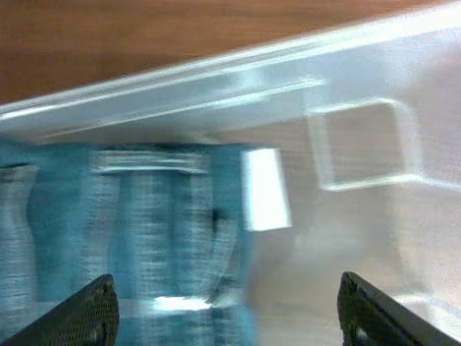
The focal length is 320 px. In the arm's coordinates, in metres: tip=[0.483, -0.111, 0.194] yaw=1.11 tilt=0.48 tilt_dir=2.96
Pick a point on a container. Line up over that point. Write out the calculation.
Container: pixel (393, 102)
Spot straight below the gripper: (260, 215)
Offset right in the picture ≈ 0.115 m
Offset up in the picture ≈ 0.099 m
Picture right, in the arm's axes = (cos(yaw), sin(yaw)) = (cos(1.11), sin(1.11)) = (0.445, 0.896)
Picture up, in the arm's axes = (-sin(yaw), cos(yaw)) = (-0.896, 0.445)
Move = offset right × picture right + offset up × picture up = 0.115 × (0.445, 0.896) + 0.099 × (-0.896, 0.445) = (-0.038, 0.147) m
New position = tip + move = (0.483, -0.111) + (-0.038, 0.147) = (0.445, 0.036) m
Length of the move = √((-0.038)² + 0.147²) = 0.152 m
Lined up before moving (within 0.02 m)? 0.152 ≥ 0.02, so no
